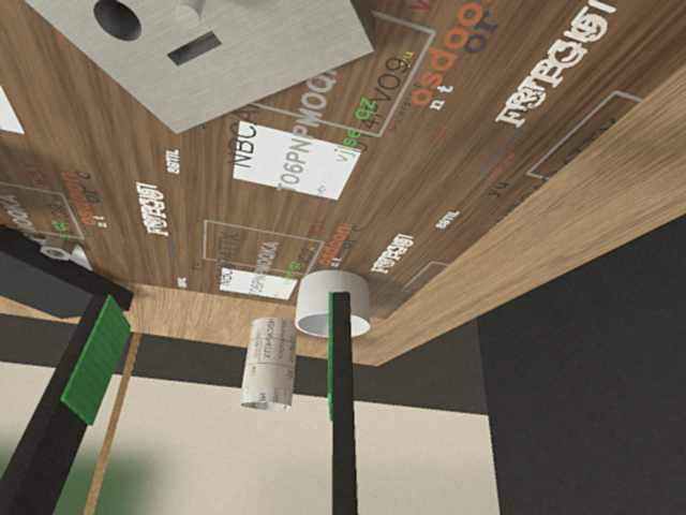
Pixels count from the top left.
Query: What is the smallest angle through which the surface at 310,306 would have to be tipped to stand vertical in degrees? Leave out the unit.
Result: 1
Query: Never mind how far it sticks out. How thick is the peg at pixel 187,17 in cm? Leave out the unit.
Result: 0.7
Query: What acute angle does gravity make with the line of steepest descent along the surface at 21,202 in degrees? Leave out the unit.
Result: 90
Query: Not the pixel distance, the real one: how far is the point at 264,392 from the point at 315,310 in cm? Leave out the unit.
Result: 14.1
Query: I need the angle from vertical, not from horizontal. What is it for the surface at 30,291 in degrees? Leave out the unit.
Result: 90
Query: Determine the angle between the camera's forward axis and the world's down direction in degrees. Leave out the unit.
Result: 62
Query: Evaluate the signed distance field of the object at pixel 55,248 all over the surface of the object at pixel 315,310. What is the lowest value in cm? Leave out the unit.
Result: 18.4
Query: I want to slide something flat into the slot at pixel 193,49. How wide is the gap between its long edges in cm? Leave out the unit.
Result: 0.6
